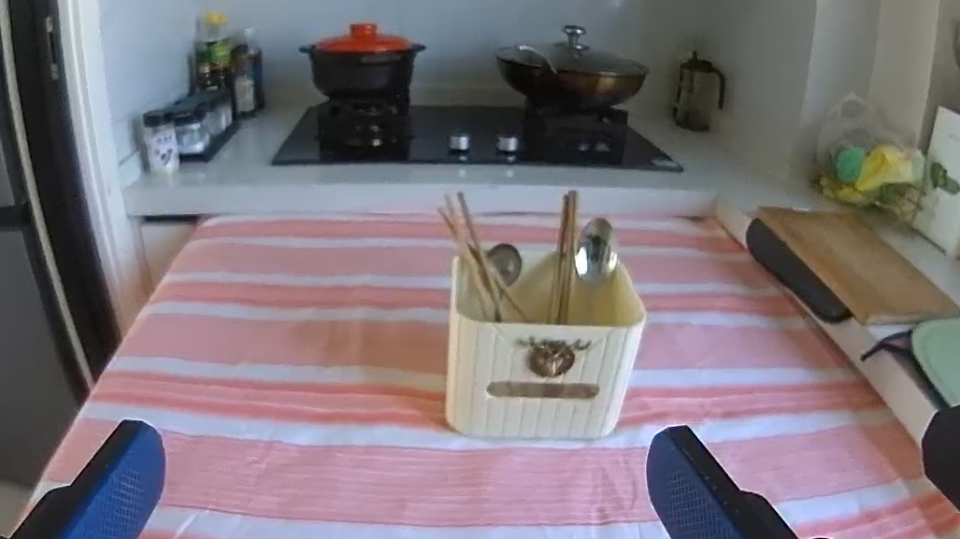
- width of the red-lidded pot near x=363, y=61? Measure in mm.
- approx. 200 millimetres
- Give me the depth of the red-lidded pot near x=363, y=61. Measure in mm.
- approx. 1029 millimetres
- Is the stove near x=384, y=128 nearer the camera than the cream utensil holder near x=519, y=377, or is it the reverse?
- the cream utensil holder
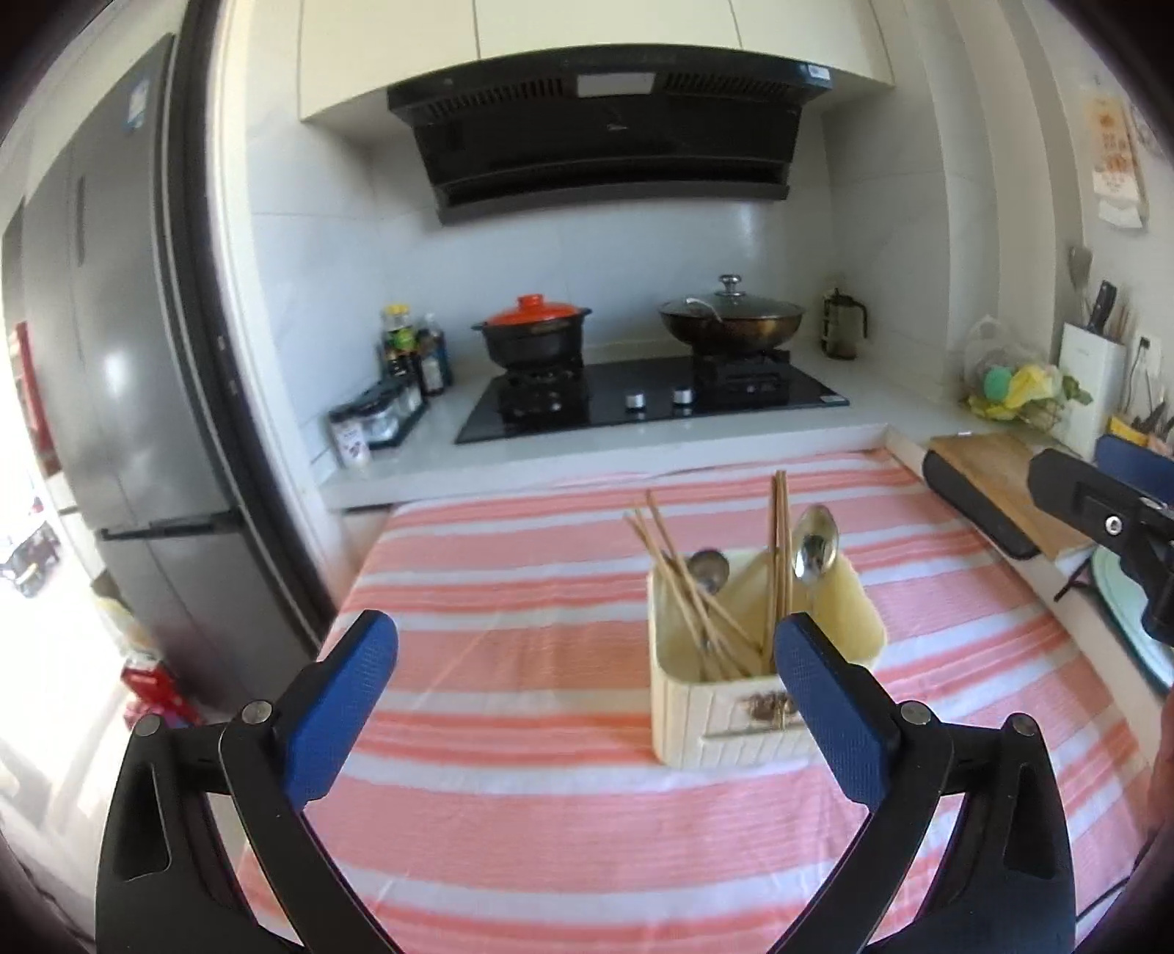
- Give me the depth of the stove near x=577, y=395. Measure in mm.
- approx. 897 millimetres
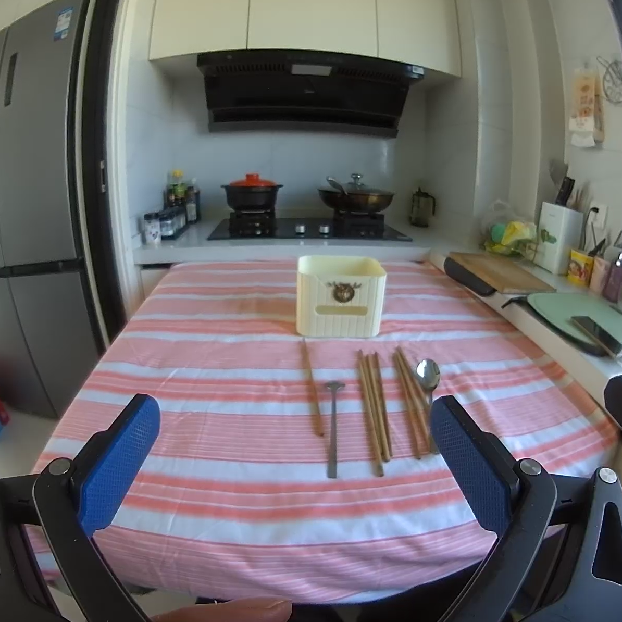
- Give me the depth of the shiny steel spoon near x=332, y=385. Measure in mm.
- approx. 471 millimetres
